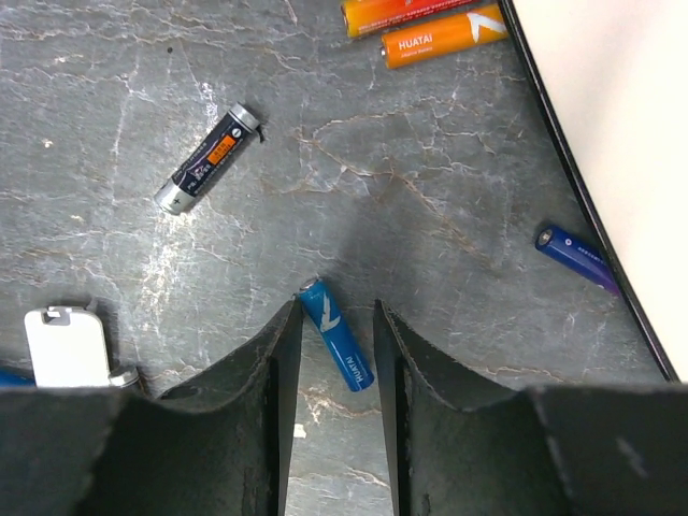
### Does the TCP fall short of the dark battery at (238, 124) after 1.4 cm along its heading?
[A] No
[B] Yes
B

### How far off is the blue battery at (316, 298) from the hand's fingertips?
1 cm

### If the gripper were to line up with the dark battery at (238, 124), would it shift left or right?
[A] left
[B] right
A

